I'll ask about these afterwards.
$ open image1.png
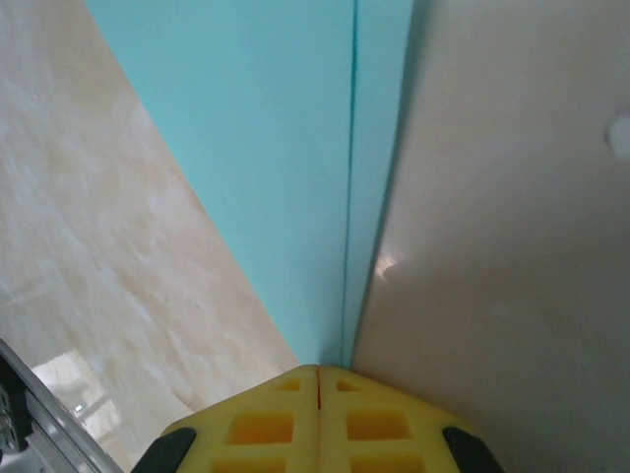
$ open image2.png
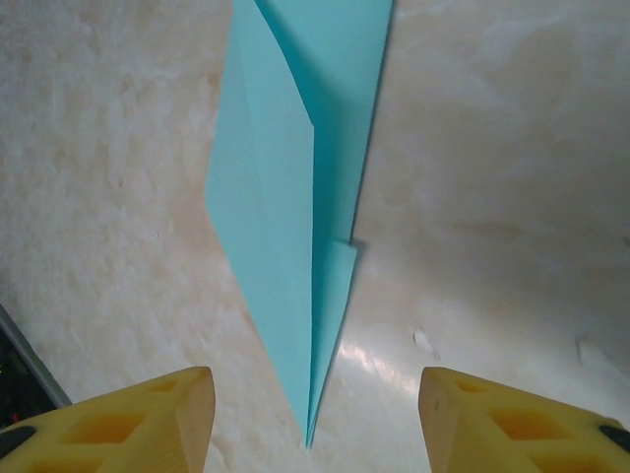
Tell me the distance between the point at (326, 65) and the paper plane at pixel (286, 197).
6.0 cm.

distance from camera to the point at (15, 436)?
6.2 cm.

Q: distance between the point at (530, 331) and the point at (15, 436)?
13.1 cm.

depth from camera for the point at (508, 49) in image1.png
5.5 cm.

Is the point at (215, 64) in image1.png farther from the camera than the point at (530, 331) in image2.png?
No.

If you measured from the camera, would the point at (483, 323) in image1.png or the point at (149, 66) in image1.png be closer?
The point at (483, 323) in image1.png.

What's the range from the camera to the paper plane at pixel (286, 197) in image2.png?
18.0 cm.

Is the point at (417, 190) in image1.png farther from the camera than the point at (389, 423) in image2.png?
No.

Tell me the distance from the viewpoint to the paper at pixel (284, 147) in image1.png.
8.4 cm.

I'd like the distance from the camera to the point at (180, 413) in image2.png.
7.3 cm.

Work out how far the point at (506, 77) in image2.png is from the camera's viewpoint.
12.5 cm.

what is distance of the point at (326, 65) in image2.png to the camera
16.6 cm.

